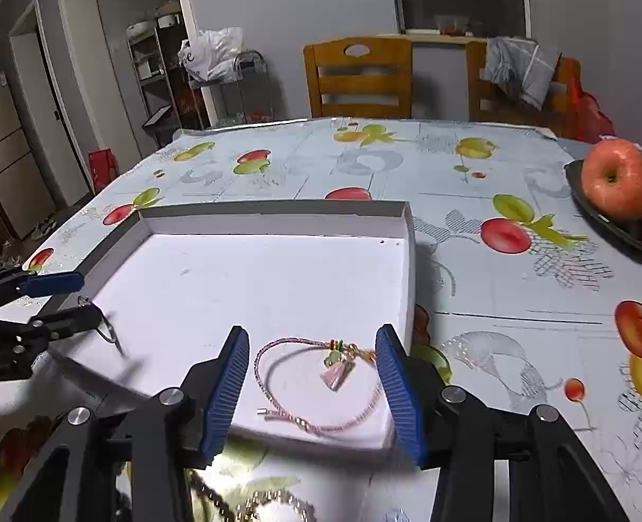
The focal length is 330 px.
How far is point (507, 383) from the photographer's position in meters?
0.16

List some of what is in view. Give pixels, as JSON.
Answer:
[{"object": "gold bead bracelet", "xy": [279, 516]}, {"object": "pink cord bracelet", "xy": [319, 387]}, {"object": "gold chain", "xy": [310, 520]}]

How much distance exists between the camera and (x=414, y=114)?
3.926ft

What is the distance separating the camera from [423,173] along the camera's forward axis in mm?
376

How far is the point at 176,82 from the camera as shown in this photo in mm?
2099

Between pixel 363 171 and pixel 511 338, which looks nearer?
pixel 511 338

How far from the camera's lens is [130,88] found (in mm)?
2015

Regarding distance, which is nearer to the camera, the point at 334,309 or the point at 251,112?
the point at 334,309

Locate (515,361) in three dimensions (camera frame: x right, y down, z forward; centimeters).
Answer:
(12.4, 6.4, 17.3)

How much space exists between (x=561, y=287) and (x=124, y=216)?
52.6 centimetres

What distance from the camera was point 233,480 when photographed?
14.2cm

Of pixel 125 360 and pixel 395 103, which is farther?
pixel 395 103

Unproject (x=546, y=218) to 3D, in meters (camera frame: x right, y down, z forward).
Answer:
(0.236, -0.043, 0.277)

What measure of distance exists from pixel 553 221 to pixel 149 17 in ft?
9.72

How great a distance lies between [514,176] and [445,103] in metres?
0.96

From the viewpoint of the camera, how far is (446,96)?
43.14 inches

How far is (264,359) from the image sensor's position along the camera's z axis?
201mm

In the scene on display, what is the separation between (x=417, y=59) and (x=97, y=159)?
85.30 inches
